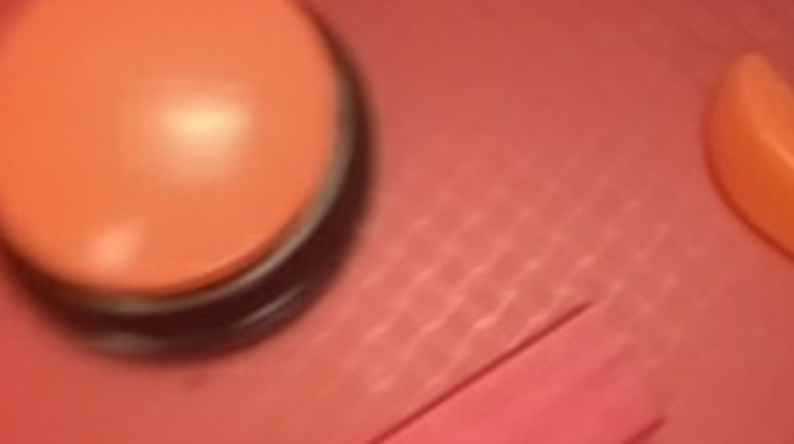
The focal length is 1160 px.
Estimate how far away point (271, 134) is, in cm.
22.5
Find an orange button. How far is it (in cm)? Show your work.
Position in the image: (159, 127)
Edge pixels: (28, 2), (288, 262)
Size in pixels = √((288 - 28)² + (262 - 2)²) = 368 px
Real size ≈ 7.4 cm
Depth = focal length × real size / size in pixels = 1160 × 7.4 / 368 = 23.3 cm
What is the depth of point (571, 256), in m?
0.257
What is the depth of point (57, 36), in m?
0.228
